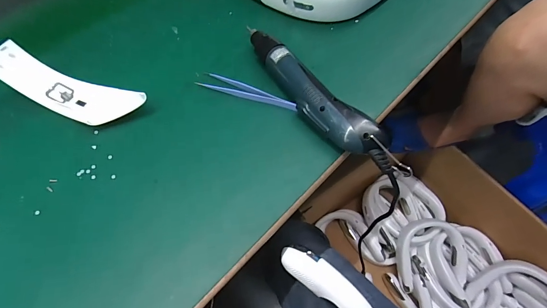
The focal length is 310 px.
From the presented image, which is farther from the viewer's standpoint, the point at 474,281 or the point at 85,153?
the point at 474,281

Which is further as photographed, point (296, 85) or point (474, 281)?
point (474, 281)

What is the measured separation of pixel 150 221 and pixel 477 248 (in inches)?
40.56

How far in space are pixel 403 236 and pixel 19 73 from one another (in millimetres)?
949

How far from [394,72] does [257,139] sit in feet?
0.69

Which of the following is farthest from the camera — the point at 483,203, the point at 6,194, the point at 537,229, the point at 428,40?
the point at 483,203

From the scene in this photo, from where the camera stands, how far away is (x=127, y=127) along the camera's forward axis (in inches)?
13.71

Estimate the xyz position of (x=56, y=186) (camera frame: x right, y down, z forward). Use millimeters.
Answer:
(-227, 34, 319)

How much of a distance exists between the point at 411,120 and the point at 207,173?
2.174 feet

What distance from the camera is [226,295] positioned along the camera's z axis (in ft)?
2.92

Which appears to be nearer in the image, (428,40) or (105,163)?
(105,163)

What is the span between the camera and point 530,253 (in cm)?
83.6

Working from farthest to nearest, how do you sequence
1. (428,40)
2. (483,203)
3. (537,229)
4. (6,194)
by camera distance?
(483,203)
(537,229)
(428,40)
(6,194)

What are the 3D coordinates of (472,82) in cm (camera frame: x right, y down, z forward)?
(35.8, -12.8, 54.9)

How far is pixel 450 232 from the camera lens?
0.91 meters

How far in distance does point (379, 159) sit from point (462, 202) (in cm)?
84.3

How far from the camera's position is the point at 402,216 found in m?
1.03

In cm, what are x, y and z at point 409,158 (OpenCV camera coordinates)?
(47.3, 1.4, 106.0)

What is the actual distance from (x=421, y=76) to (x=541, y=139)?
22.89 inches

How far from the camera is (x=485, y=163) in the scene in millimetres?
1274

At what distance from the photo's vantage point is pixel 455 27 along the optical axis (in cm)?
41.1

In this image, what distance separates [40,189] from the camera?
316 mm

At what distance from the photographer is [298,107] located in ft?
1.09
